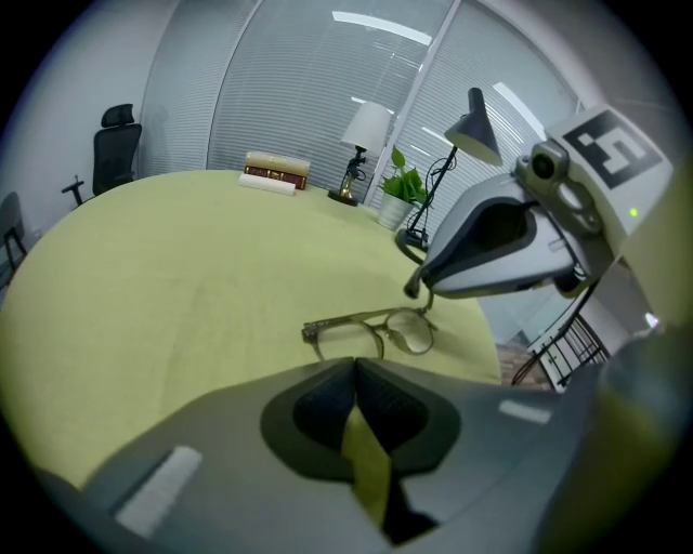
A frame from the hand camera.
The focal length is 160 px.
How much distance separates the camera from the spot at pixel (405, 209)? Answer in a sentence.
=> The distance from the camera to the spot at pixel (405, 209) is 447 millimetres.
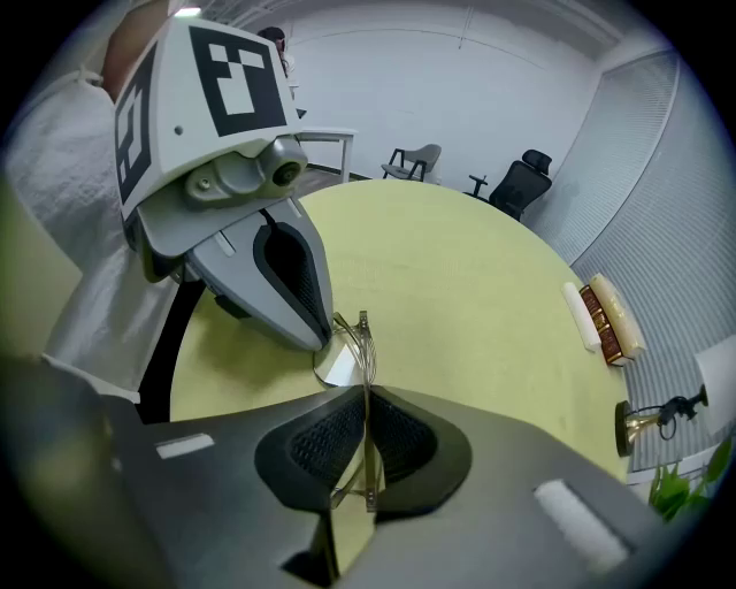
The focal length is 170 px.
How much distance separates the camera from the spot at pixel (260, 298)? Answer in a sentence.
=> The distance from the camera to the spot at pixel (260, 298) is 83 millimetres.
